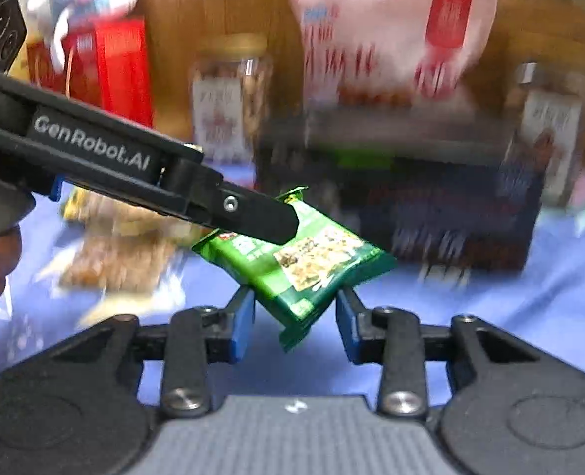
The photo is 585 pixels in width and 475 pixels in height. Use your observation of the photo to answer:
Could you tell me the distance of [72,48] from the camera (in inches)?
15.32

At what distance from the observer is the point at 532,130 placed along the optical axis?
282 millimetres

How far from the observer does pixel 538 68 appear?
25.9 centimetres

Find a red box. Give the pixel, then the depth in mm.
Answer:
(105, 71), 409 mm

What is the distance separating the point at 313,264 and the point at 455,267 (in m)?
0.150

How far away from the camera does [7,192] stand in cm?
8.7

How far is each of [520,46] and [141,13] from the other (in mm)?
533

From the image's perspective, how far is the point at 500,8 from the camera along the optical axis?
0.300 meters

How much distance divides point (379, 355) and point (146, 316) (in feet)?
0.550

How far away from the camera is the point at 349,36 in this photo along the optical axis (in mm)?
336

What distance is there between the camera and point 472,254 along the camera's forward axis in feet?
0.766

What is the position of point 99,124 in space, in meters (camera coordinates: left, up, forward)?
(0.048, 0.027, 0.078)

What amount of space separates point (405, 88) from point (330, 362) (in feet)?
0.896

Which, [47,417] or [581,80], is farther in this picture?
[581,80]

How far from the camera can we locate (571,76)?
0.243 meters

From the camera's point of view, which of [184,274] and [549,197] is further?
[549,197]

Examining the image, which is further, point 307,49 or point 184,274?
point 307,49

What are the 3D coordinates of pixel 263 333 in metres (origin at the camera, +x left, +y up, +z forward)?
(0.016, -0.055, 0.203)
